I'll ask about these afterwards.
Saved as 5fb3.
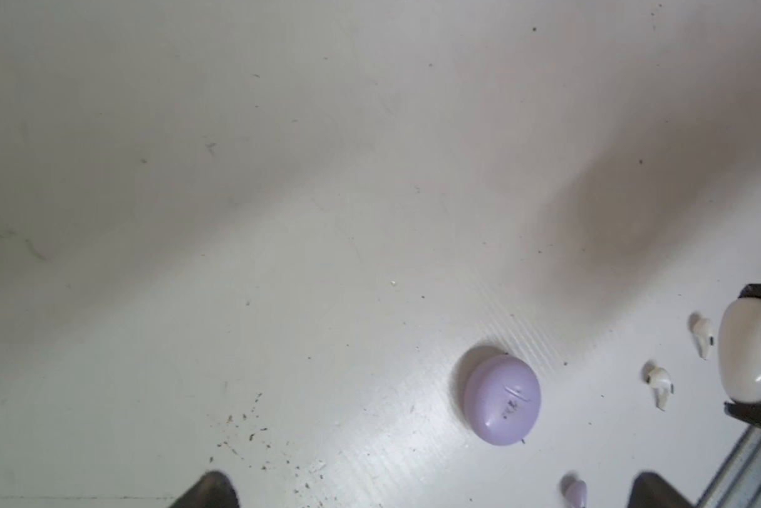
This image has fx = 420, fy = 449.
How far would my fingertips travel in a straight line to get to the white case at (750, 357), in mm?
About 172 millimeters.
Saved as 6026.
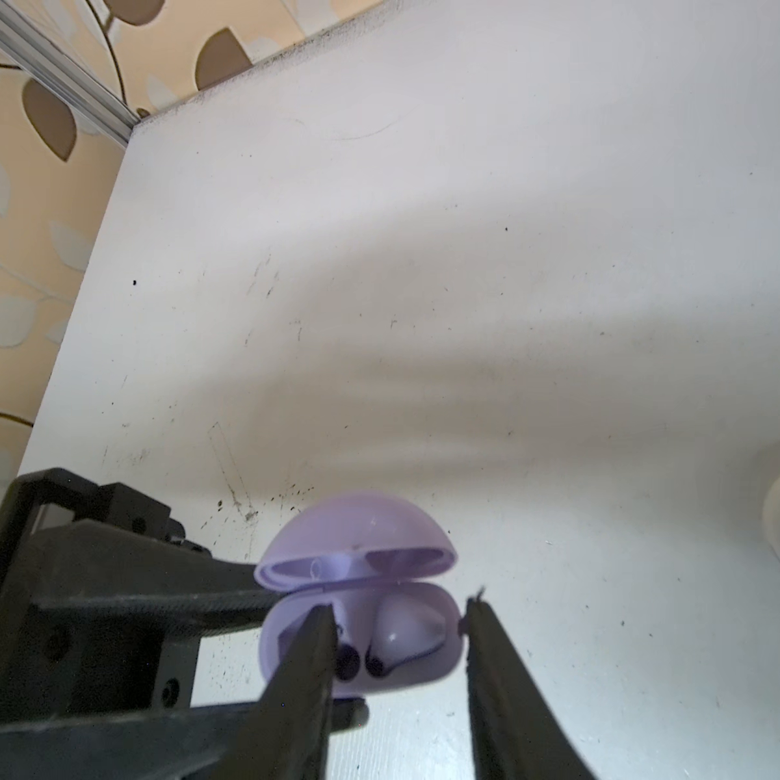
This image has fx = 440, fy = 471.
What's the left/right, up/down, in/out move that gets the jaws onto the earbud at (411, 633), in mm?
4 millimeters right, then 5 millimeters down, then 2 millimeters forward.
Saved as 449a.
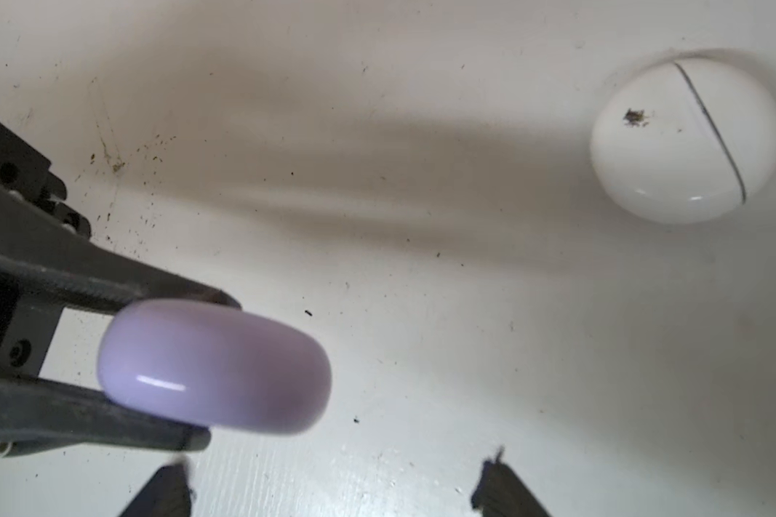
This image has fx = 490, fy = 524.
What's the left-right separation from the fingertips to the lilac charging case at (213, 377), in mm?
21 millimeters left.
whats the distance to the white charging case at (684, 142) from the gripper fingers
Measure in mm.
About 141 millimeters.
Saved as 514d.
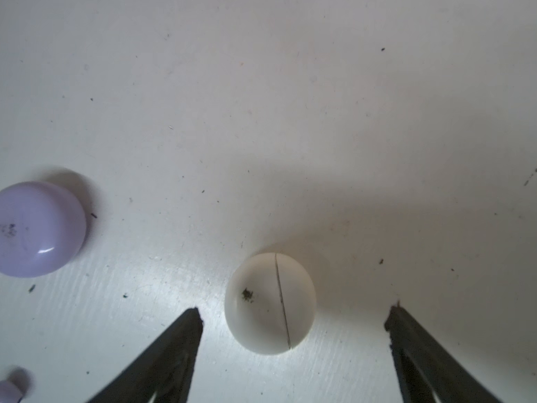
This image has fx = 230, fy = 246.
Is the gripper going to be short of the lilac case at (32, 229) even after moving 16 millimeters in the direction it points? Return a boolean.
True
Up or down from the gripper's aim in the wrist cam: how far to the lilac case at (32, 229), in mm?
16 millimeters up.
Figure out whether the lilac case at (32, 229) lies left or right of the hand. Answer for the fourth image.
Left.
